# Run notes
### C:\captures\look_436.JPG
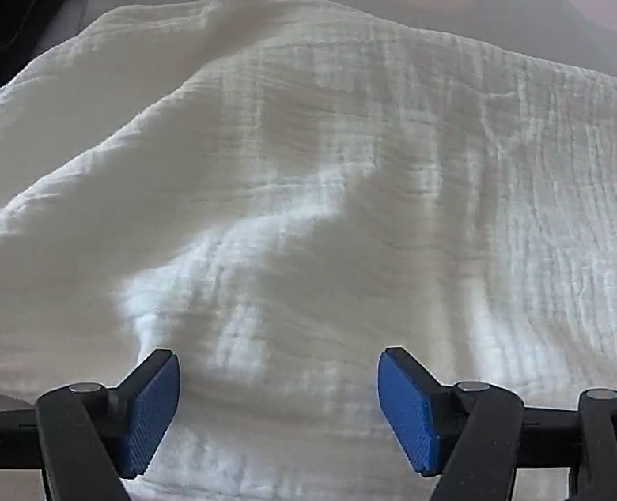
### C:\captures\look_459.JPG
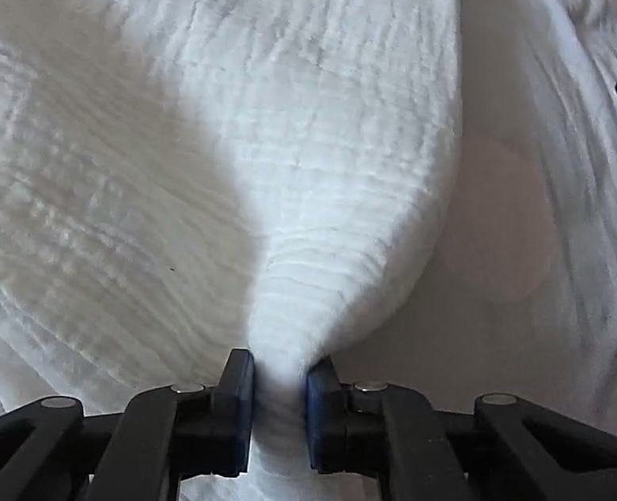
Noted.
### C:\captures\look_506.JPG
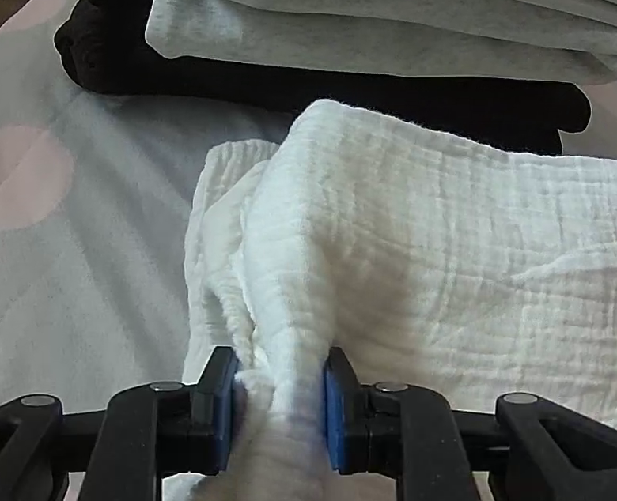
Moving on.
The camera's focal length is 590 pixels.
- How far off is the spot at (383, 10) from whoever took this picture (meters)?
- Looks like 0.260 meters.
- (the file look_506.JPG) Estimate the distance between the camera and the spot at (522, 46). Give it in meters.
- Looks like 0.272 meters.
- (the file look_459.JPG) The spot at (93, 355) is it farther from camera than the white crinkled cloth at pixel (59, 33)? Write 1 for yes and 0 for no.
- 0
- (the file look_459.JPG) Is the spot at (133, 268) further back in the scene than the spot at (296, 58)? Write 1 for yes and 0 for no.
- 0
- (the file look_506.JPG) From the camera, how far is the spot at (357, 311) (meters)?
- 0.148 meters or so.
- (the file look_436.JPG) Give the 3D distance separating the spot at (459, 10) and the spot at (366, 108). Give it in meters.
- It comes to 0.187 meters.
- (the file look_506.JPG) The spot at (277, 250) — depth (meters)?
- 0.145 meters, roughly.
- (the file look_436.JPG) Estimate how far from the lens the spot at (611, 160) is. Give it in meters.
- The spot at (611, 160) sits about 0.259 meters away.
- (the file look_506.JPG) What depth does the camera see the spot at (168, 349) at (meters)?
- Close to 0.228 meters.
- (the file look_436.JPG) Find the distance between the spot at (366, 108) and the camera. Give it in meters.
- Close to 0.230 meters.
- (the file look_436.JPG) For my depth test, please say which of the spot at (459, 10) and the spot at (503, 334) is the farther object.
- Farther: the spot at (459, 10)
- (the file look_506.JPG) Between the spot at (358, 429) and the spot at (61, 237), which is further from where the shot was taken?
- The spot at (61, 237) is further away.
